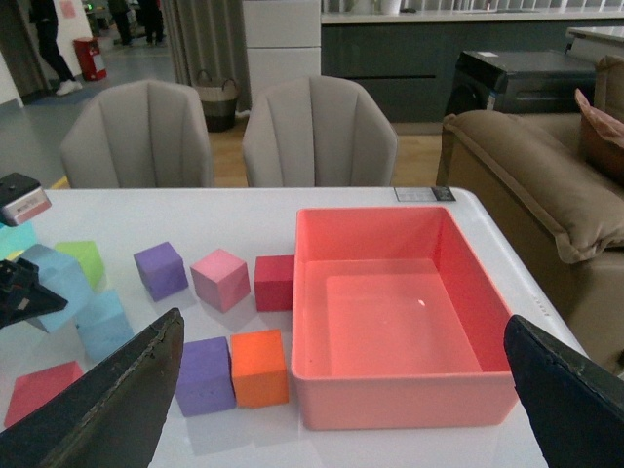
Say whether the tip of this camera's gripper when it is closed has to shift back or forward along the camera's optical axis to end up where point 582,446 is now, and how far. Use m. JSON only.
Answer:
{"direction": "back", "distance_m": 0.026}

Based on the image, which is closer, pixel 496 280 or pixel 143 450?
pixel 143 450

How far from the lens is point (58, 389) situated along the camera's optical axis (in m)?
0.391

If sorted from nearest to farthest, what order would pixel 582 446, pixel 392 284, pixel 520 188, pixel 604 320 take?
pixel 582 446 → pixel 392 284 → pixel 604 320 → pixel 520 188

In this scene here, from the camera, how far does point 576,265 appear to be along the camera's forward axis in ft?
3.026

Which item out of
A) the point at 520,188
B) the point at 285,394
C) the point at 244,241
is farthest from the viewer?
the point at 520,188

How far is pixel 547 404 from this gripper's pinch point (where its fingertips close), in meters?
0.048

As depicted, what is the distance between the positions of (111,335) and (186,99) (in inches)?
31.90

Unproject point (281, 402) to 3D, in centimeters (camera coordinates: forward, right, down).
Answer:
(44.3, -3.6, 18.8)

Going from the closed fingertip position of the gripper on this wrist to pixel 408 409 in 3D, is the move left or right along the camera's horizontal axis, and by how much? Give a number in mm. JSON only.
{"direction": "right", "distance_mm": 89}

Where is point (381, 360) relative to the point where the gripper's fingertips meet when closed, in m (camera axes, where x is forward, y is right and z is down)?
(0.389, 0.080, 0.131)

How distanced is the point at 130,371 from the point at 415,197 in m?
0.856

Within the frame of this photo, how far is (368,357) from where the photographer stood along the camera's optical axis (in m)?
0.494

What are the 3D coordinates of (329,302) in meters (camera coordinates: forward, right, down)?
(0.580, 0.025, 0.096)

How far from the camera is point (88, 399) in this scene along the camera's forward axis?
0.068m

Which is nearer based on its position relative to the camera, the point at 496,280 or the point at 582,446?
the point at 582,446

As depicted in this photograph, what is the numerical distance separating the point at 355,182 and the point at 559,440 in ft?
3.789

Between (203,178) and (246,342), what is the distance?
77.7cm

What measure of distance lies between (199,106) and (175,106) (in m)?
0.066

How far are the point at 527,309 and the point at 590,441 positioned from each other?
57.0cm

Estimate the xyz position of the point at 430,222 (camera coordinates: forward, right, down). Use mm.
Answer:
(628, 191, -25)

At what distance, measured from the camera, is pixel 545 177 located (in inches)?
42.13

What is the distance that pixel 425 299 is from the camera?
58.4 centimetres

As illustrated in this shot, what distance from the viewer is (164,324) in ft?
0.294

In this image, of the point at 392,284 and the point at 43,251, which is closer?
the point at 43,251

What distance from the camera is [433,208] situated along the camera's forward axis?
61.3cm

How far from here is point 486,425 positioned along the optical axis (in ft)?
1.360
